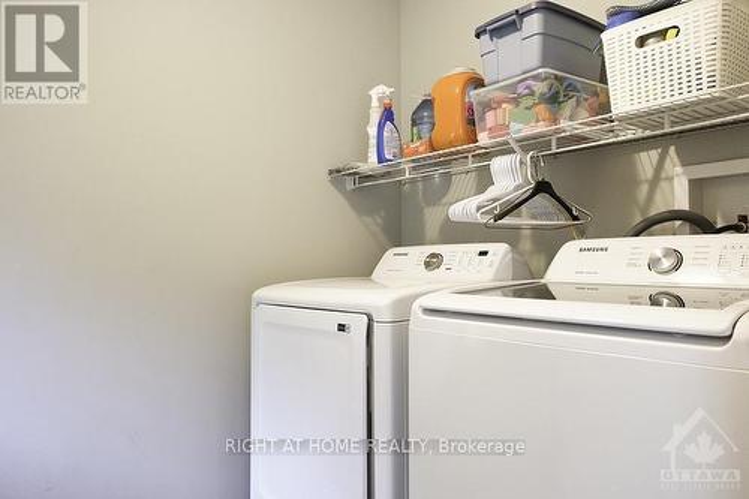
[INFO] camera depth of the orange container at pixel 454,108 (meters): 2.488
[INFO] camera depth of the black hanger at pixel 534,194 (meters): 2.174
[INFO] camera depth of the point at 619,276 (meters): 1.996
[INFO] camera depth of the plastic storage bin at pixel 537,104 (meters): 2.143
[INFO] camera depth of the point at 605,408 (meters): 1.467
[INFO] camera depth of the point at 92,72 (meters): 2.436
